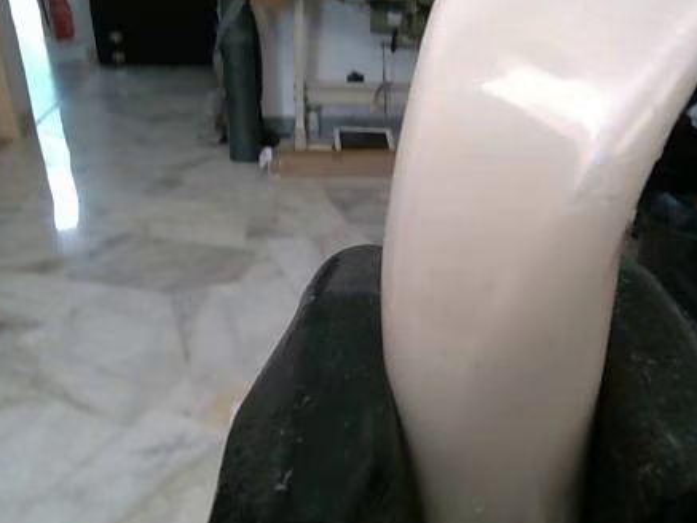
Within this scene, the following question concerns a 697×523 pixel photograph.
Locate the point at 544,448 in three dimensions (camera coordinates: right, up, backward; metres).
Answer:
(0.018, -0.018, -0.059)

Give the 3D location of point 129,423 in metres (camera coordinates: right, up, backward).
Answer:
(-0.400, -0.297, -1.205)

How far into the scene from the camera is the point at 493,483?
61mm

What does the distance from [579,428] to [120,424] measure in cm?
125.5

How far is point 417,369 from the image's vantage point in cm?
6.0

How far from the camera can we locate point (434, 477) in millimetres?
63

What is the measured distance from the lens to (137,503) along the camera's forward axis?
1035 millimetres

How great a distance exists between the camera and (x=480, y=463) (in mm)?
61

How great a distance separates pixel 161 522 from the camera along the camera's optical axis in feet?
3.283

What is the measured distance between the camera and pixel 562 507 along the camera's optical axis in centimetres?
6.3

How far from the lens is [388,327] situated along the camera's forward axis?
0.063 meters

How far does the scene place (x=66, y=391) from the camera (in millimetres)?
1289

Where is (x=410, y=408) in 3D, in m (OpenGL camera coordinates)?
(0.006, -0.014, -0.062)

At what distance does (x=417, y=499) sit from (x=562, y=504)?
1.5 centimetres
